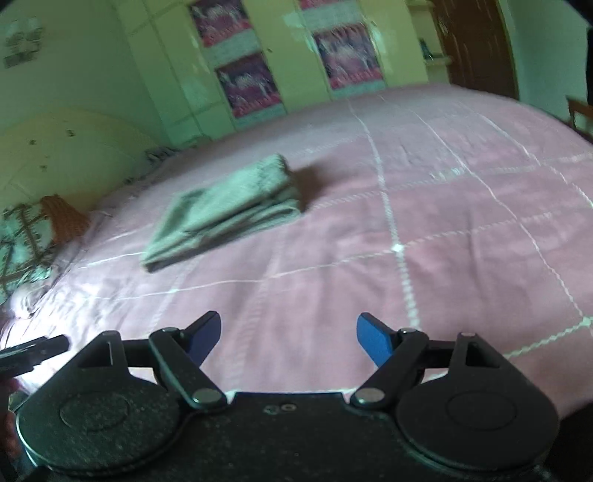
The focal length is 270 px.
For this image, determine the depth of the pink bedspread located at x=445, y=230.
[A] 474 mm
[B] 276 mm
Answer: B
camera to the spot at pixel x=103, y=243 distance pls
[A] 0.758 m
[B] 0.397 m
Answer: A
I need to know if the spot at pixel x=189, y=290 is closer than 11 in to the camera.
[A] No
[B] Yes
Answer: A
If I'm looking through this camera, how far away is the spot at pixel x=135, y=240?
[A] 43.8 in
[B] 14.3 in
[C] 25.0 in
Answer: C
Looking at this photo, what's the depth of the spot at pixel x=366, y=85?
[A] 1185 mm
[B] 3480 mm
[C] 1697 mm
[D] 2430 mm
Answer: C
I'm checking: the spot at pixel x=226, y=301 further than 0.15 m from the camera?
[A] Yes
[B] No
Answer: A
